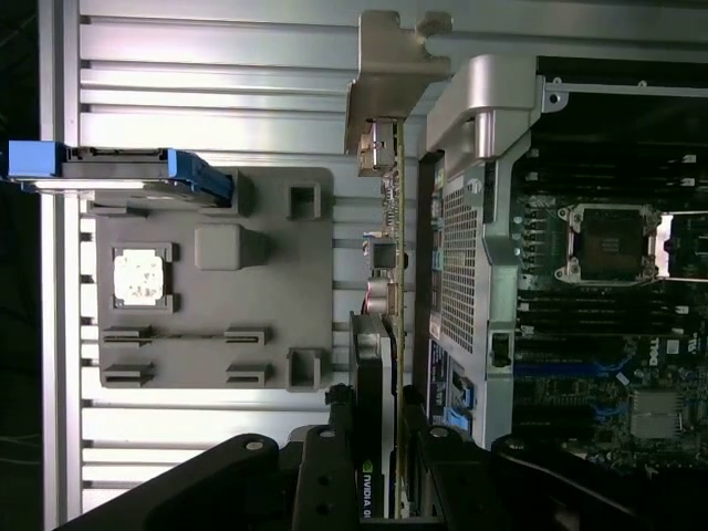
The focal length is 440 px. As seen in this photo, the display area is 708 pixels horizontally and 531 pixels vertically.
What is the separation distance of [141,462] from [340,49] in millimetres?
441

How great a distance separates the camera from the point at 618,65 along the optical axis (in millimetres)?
244

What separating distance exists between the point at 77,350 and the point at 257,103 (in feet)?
0.955

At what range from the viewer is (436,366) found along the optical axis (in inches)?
15.96

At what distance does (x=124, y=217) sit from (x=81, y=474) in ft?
0.845

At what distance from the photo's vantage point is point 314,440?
104mm

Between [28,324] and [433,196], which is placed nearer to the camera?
[433,196]

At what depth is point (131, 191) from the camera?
26.8 cm

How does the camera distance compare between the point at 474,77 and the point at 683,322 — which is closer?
the point at 474,77

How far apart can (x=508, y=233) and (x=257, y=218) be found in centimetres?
23.3

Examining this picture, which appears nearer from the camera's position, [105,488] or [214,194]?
[214,194]

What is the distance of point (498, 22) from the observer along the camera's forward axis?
404 millimetres

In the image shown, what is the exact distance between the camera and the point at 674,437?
0.410m

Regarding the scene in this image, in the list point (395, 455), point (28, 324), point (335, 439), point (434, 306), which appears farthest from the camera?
point (28, 324)

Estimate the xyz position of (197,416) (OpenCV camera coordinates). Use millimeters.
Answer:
(-150, 141, 419)

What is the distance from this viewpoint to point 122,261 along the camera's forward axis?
38.8 centimetres

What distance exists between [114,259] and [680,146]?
1.717 feet

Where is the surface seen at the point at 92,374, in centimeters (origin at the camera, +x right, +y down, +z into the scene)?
(-25.1, 10.0, 41.6)

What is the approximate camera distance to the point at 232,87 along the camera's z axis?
1.329ft

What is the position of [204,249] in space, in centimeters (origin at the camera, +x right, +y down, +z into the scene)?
(-9.1, -1.3, 26.6)

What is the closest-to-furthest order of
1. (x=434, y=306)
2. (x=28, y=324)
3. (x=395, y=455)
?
1. (x=395, y=455)
2. (x=434, y=306)
3. (x=28, y=324)

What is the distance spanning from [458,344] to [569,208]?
7.31 inches

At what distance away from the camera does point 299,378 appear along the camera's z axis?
0.385m
